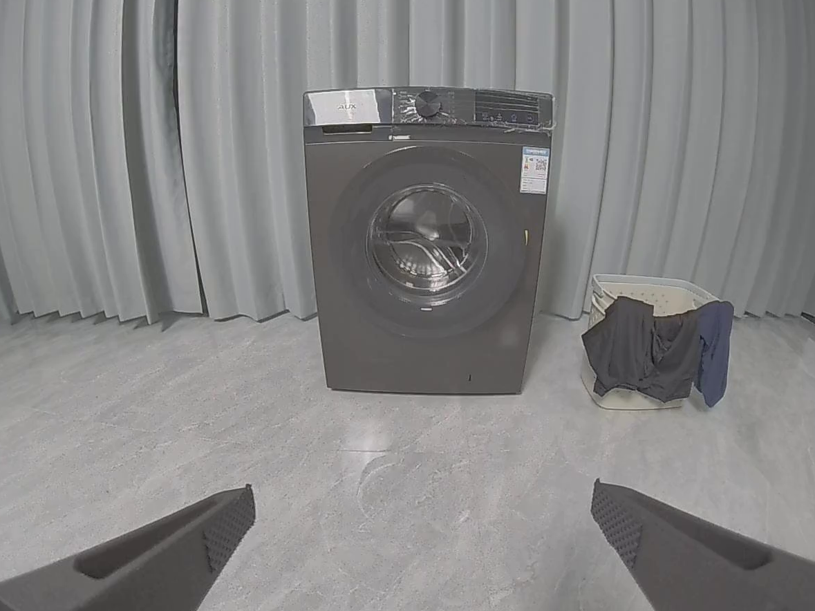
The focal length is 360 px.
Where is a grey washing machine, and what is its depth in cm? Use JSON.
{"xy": [427, 184], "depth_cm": 81.3}
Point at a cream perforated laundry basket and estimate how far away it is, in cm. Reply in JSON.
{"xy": [667, 295], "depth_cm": 105.5}
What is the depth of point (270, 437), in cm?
89.3
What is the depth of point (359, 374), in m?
1.039
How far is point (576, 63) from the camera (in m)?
1.173
